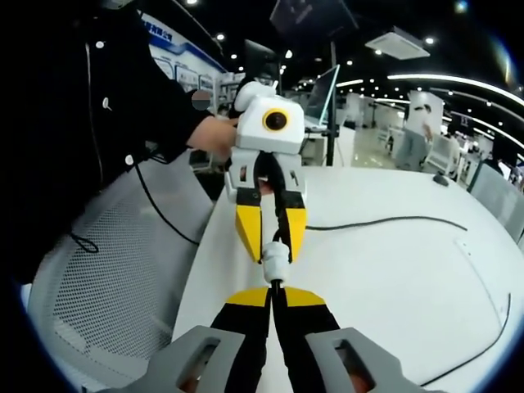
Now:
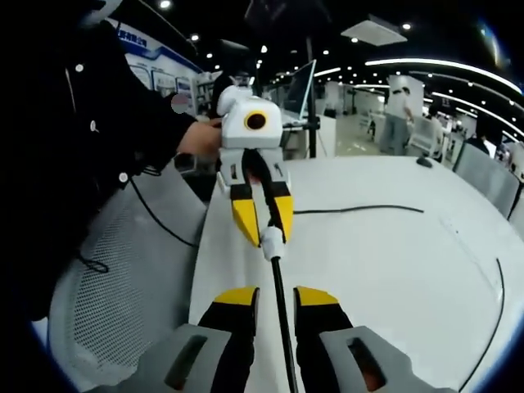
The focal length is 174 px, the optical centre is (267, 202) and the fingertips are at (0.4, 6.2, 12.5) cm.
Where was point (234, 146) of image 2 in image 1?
[249, 147]
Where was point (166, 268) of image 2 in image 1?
[161, 262]
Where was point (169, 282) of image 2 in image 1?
[162, 275]
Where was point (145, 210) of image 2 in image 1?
[147, 199]
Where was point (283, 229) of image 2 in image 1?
[291, 246]
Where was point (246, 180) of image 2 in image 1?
[255, 185]
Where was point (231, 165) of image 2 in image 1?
[241, 166]
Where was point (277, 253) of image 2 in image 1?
[279, 275]
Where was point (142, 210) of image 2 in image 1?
[144, 198]
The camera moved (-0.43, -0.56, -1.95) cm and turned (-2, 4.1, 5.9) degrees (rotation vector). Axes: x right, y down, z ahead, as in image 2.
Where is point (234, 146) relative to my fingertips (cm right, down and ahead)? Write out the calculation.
In image 1: (249, 147)
Lens distortion: small
Corrected for the turn = (249, 147) rotated by (2, -4.1, -5.9) degrees = (230, 142)
Disparity in x = 230 - 234 = -4 px, too small to triangulate
Estimated depth ~ 20.7 cm
Right of the camera ~ -4.2 cm
Down from the camera ~ -7.0 cm
Offset = (right, down, depth) - fingertips = (-4.2, -7.0, 20.7) - (0.4, 6.2, 12.5) = (-4.6, -13.2, 8.2) cm
Between the fingers? no
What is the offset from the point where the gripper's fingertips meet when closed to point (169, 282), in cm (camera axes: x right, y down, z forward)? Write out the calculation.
In image 1: (162, 275)
Lens distortion: too large to triangulate
Estimated depth ~ 21.8 cm
Right of the camera ~ -15.3 cm
Down from the camera ~ 12.3 cm
Offset = (right, down, depth) - fingertips = (-15.3, 12.3, 21.8) - (0.4, 6.2, 12.5) = (-15.7, 6.1, 9.3) cm
Between the fingers? no
